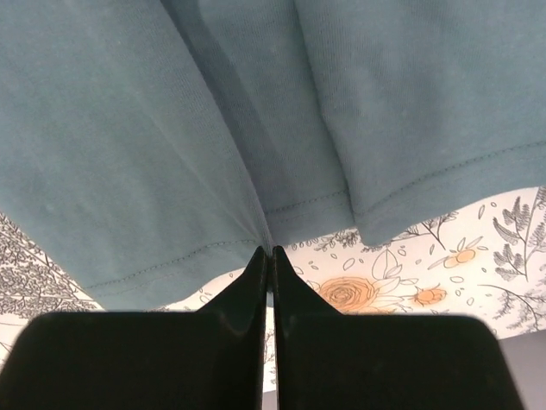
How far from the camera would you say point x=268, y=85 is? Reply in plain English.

About 4.7 inches.

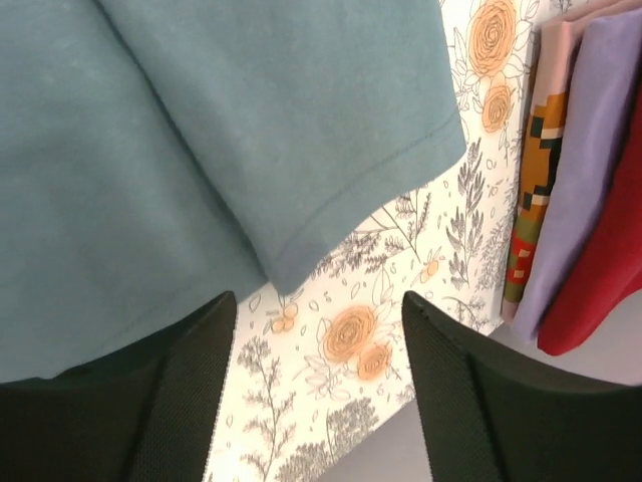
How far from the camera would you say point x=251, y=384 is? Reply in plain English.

About 8.1 inches.

